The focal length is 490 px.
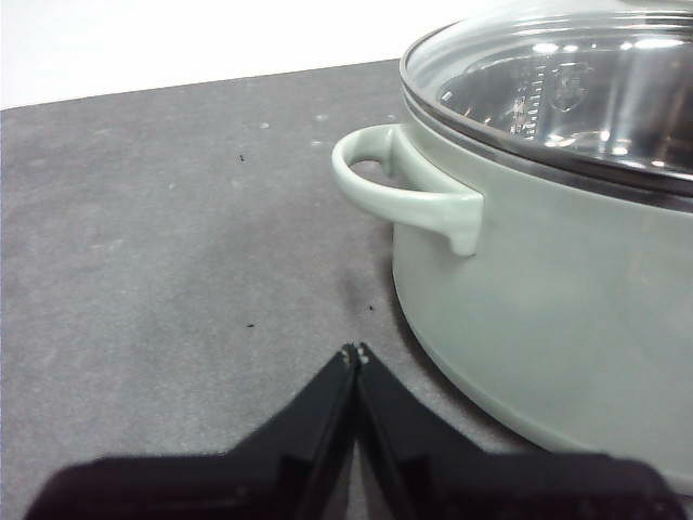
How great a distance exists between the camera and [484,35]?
27.1 cm

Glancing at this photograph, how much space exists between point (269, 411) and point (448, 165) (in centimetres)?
15.0

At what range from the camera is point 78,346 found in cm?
28.8

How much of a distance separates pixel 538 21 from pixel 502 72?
0.035 metres

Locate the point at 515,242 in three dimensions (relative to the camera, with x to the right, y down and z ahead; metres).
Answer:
(0.051, -0.006, 0.157)

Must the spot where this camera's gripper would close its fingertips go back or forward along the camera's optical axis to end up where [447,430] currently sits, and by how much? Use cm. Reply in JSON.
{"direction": "back", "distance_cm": 3.7}

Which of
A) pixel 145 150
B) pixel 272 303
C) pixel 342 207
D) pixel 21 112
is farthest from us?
pixel 21 112

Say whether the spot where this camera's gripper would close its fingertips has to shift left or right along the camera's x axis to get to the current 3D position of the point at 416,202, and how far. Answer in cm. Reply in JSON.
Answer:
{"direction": "right", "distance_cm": 1.9}

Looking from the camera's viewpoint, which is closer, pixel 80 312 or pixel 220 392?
pixel 220 392

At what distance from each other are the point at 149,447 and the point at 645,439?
206mm

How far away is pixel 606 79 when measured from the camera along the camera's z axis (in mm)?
304

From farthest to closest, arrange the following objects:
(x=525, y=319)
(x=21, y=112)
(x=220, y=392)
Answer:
(x=21, y=112) > (x=220, y=392) > (x=525, y=319)

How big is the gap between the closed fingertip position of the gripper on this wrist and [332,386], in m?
0.021

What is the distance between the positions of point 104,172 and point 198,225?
16.4 centimetres

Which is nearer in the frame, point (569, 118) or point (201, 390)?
point (201, 390)

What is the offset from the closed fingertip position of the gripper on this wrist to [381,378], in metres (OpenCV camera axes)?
(0.005, -0.004, -0.015)

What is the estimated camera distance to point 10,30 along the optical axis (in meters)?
0.629

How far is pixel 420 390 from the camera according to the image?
0.814 feet

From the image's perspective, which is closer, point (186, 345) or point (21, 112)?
point (186, 345)

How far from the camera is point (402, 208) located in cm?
16.2

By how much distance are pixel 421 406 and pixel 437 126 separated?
0.366 ft

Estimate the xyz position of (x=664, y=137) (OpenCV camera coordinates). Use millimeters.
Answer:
(201, -80, 320)

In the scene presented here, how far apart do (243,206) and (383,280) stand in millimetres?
158

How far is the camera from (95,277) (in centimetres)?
34.2

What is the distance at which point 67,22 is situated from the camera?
64.2cm

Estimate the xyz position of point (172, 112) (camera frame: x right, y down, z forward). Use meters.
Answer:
(-0.229, -0.187, 0.622)

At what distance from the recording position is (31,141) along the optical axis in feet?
1.865
